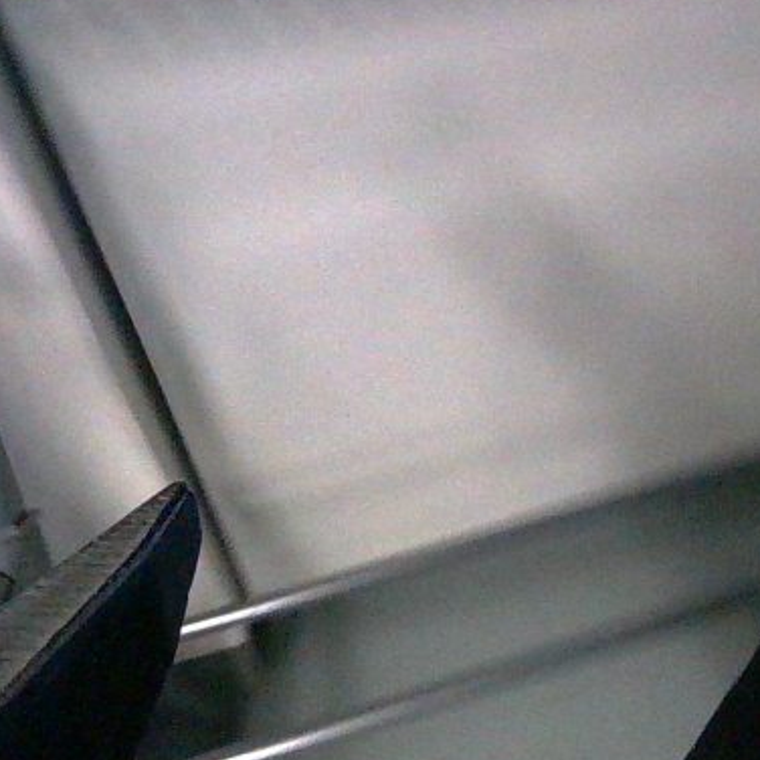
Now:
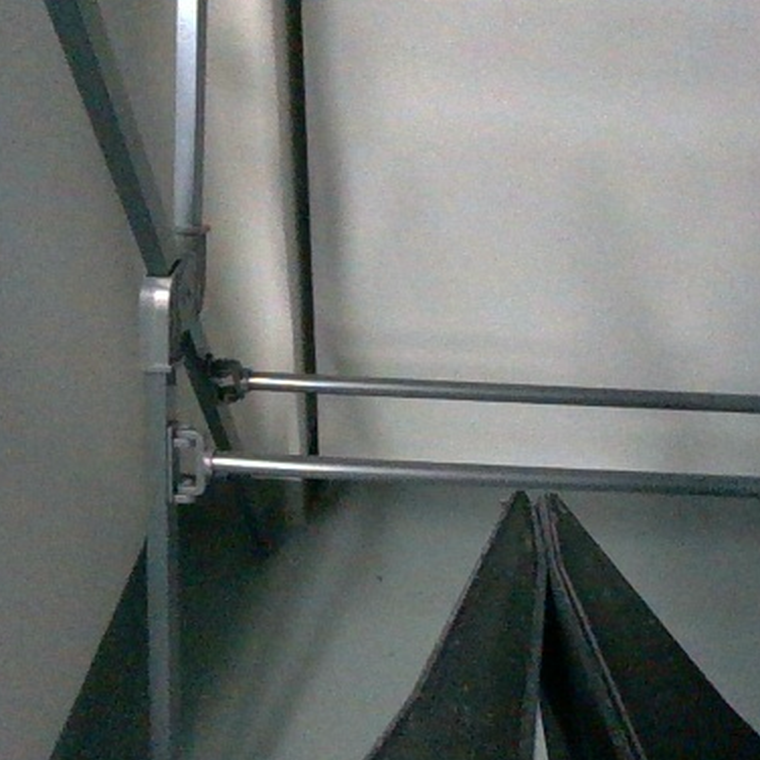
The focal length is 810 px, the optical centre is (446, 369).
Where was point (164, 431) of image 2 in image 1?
out of view
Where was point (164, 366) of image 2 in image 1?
hidden
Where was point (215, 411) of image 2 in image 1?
hidden
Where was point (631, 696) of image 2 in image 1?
on the gripper
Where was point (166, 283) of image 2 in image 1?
hidden
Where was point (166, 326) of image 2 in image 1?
hidden
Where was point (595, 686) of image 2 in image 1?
on the gripper
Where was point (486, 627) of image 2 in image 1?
on the gripper
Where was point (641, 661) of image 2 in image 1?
on the gripper
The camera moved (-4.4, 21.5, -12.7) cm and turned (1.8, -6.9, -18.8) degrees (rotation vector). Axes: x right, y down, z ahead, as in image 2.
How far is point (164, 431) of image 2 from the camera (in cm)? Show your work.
Match in image 1: out of view, so can't triangulate
Estimated depth ≈ 90.9 cm
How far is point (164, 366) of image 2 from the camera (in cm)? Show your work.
Match in image 1: hidden, so can't triangulate
Estimated depth ≈ 89.0 cm
